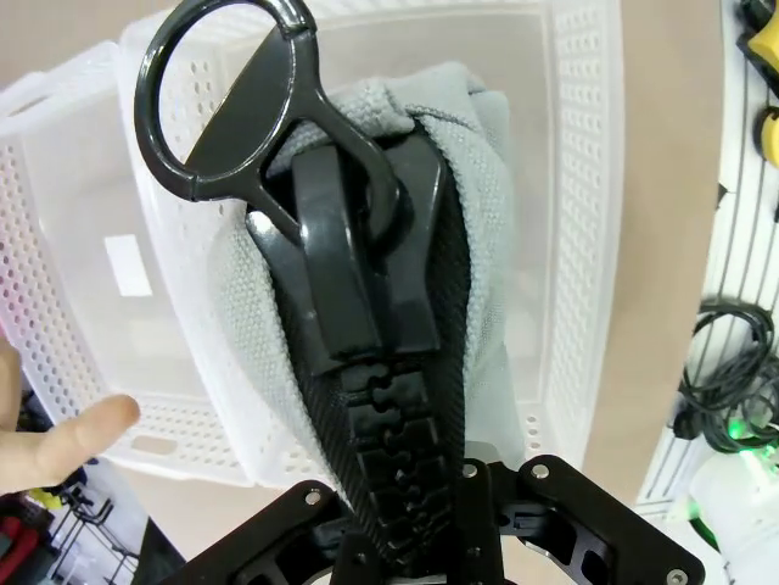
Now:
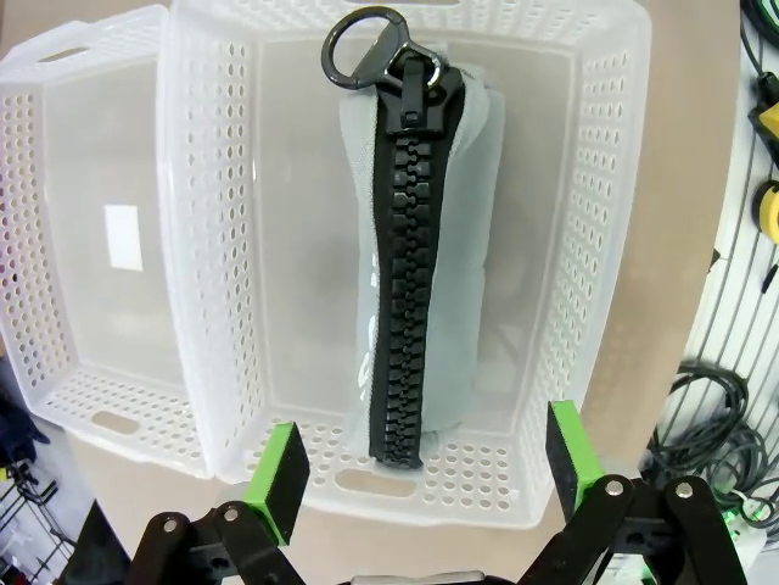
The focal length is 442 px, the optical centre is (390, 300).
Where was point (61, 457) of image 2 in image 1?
[110, 475]
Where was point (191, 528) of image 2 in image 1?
on the gripper
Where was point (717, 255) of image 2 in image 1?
[724, 190]
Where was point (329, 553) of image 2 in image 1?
hidden
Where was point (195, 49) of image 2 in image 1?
hidden
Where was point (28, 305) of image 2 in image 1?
[49, 347]
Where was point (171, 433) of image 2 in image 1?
[208, 447]
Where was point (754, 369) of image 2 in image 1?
[776, 300]
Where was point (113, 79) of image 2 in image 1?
[87, 116]
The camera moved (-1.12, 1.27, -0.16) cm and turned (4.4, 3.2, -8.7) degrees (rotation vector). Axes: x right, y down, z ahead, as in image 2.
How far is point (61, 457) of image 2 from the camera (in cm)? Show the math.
Same point in image 1: (110, 475)
Lens distortion: too large to triangulate
Estimated depth: about 206.8 cm
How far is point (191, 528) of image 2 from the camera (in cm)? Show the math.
Same point in image 1: it moves with the camera, so can't triangulate
Estimated depth: about 9.3 cm
